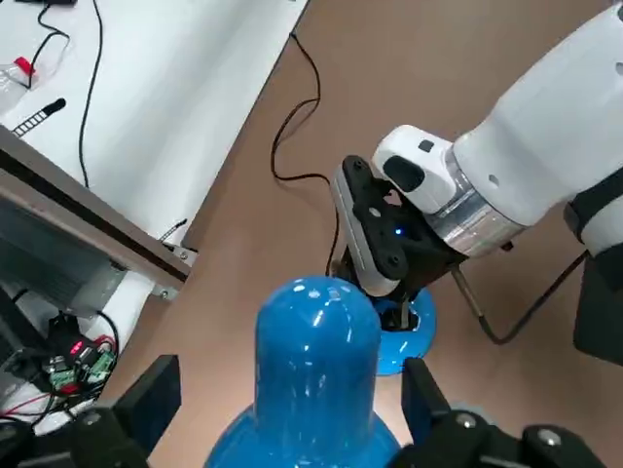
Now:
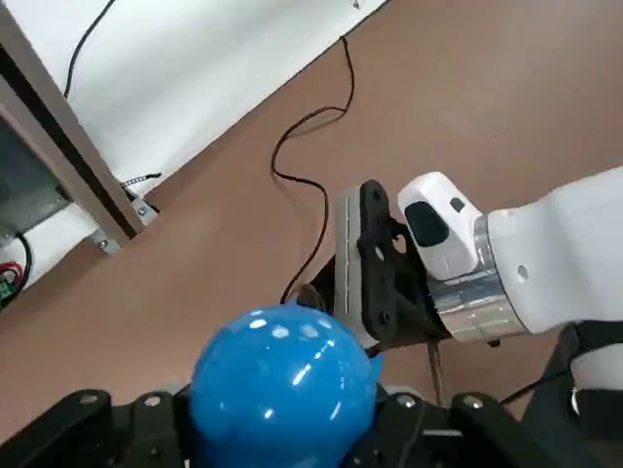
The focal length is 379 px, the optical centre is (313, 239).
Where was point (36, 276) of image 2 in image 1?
[125, 339]
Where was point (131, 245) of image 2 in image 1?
[186, 286]
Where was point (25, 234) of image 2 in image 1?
[103, 310]
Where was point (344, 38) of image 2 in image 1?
[292, 34]
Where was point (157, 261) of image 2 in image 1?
[211, 291]
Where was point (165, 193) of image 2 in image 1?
[196, 234]
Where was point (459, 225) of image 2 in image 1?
[432, 162]
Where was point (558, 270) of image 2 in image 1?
[521, 167]
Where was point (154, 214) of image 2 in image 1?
[194, 254]
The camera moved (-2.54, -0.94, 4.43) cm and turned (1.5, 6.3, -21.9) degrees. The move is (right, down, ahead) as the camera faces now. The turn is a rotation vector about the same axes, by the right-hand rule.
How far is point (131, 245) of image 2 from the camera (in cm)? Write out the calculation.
Same point in image 1: (186, 286)
Lens distortion: small
Without the rotation = (186, 286) rotated by (-1.5, -6.3, 21.9) degrees = (127, 237)
Parallax in y = 237 − 245 = -8 px, too small to triangulate
Depth by eye ≈ 45.6 cm
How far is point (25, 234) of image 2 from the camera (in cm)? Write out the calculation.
Same point in image 1: (103, 310)
Lens distortion: small
Without the rotation = (103, 310) rotated by (-1.5, -6.3, 21.9) degrees = (30, 227)
Parallax in y = 227 − 234 = -7 px, too small to triangulate
Depth by eye ≈ 45.9 cm
